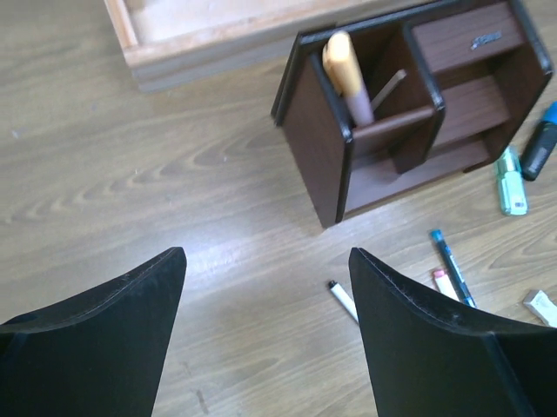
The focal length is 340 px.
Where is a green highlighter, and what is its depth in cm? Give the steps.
Location: (507, 165)
Edges: (498, 184), (522, 179)
Span in pixels = sqrt((522 - 498)^2 + (184 - 179)^2) = 25 px
Physical span: about 2.6 cm
Depth = focal length * physical span / span in pixels = 340 * 2.6 / 25 = 35.4 cm
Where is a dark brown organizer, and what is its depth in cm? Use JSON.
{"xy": [453, 115], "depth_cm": 29.7}
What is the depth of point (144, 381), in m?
0.10
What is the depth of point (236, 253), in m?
0.34
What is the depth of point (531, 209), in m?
0.39
